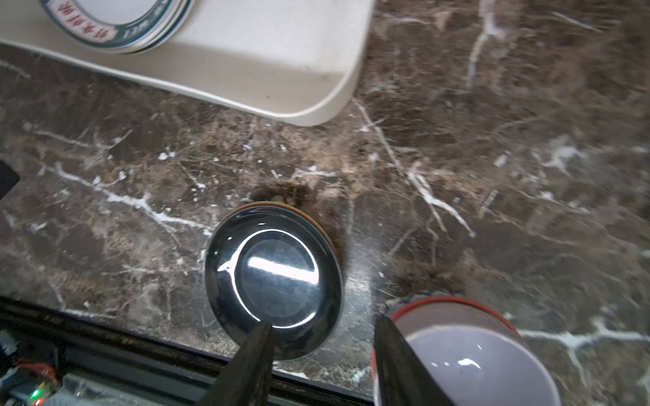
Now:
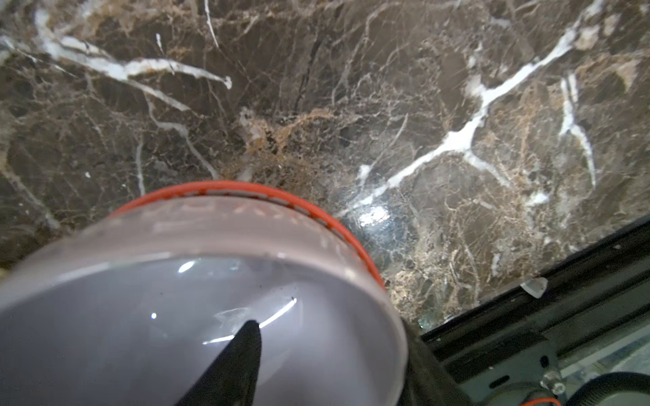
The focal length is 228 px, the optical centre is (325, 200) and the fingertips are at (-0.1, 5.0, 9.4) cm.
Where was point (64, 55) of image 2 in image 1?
[413, 180]
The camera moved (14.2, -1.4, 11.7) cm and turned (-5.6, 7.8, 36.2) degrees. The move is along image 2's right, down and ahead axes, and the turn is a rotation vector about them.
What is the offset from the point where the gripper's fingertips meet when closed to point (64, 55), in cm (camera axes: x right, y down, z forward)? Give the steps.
In image 1: (413, 180)
Lens distortion: small
With the camera's turn undone = (413, 180) rotated by (5.6, -7.8, -36.2) degrees = (348, 121)
Parallax in x = 348 − 64 = 284 px
Pixels from centre = 348 − 325 = 23 px
Depth = (focal length × move right − pixels from centre × move ahead) / parallax = (228 × 14.2 − 23 × 11.7) / 284 = (3237.6 − 269.1) / 284 = 2968.5 / 284 = 10.5 cm
Right of the camera ≈ -12.1 cm
Down from the camera ≈ -6.3 cm
From the fingertips = (right, down, depth) − fingertips = (-12.1, -6.3, 10.5) − (-0.1, 5.0, 9.4) = (-12.0, -11.3, 1.1) cm
Is that point where the fingertips would close? no
